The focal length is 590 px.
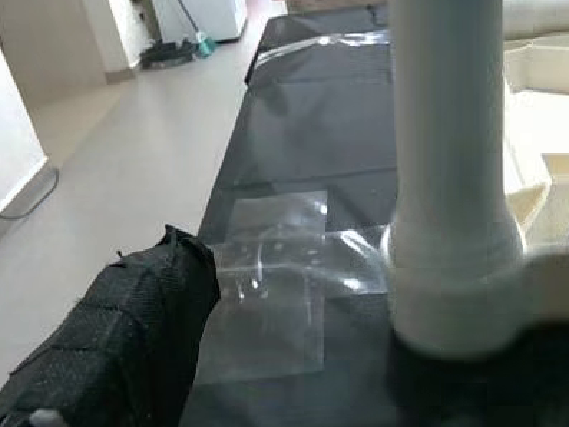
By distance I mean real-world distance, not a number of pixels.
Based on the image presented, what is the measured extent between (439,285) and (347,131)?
0.744 feet

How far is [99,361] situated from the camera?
0.220 feet

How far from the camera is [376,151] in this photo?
36.4 cm

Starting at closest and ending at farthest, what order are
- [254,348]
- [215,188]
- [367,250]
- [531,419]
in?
[531,419]
[254,348]
[367,250]
[215,188]

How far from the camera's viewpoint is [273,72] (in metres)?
0.560

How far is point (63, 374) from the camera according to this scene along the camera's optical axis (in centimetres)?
6.5

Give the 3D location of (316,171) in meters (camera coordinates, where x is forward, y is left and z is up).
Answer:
(0.355, -0.019, 0.026)

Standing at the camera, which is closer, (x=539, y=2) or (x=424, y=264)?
(x=424, y=264)

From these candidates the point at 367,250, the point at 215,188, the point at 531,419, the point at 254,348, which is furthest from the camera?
the point at 215,188

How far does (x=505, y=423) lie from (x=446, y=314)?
3.9 cm

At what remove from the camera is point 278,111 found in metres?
0.460

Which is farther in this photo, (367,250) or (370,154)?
(370,154)

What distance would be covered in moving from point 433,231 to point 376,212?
11.3 centimetres

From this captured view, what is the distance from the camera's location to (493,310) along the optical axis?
0.190 metres

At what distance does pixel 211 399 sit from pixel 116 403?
0.144m

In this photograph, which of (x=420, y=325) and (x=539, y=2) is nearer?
(x=420, y=325)

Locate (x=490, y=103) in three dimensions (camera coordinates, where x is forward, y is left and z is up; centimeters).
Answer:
(16.3, -6.1, 3.2)

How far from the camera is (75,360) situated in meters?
0.067

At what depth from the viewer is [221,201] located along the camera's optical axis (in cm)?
34.0

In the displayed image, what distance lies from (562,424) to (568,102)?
26.2cm

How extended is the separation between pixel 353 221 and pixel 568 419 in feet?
0.484

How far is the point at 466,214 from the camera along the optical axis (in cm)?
17.8

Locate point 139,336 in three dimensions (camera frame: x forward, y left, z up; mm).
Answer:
(74, 18, -15)
